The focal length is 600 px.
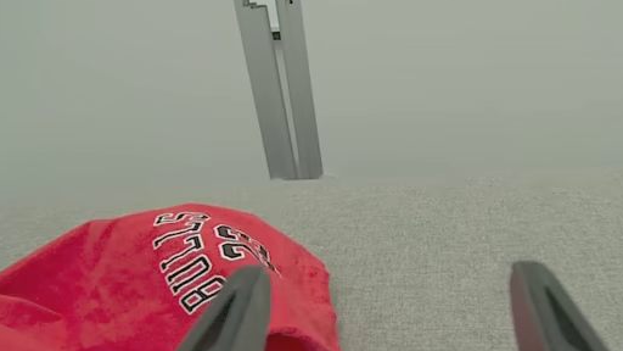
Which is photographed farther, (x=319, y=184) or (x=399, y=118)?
(x=399, y=118)

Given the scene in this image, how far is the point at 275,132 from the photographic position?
82.3cm

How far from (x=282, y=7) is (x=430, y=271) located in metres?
0.497

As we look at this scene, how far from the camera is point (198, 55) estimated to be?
0.798m

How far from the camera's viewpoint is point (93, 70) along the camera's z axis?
0.834m

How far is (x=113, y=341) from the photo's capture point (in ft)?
0.922

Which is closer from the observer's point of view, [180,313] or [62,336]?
[180,313]

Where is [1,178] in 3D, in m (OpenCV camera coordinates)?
(-0.455, 0.007, 0.929)

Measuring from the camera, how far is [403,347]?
0.286 metres

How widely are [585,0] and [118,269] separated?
617mm

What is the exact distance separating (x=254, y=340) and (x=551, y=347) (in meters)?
0.045

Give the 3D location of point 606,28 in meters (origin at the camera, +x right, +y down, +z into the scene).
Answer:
(0.345, -0.172, 0.693)

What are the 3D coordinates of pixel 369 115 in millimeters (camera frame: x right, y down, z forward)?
(76, -77, 791)

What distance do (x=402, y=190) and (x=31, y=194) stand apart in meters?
0.676

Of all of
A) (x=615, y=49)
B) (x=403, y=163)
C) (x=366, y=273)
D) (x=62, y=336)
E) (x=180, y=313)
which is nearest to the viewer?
(x=180, y=313)

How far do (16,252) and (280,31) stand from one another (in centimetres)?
43.9

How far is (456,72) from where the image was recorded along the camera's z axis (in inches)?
29.40

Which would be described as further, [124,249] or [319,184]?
[319,184]

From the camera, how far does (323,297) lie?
0.303 metres

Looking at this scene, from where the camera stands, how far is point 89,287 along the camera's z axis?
301 mm

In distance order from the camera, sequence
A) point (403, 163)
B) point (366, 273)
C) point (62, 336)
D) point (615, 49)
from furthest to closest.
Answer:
point (403, 163) → point (615, 49) → point (366, 273) → point (62, 336)

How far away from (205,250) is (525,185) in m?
0.266

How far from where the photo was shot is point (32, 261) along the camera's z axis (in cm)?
32.8
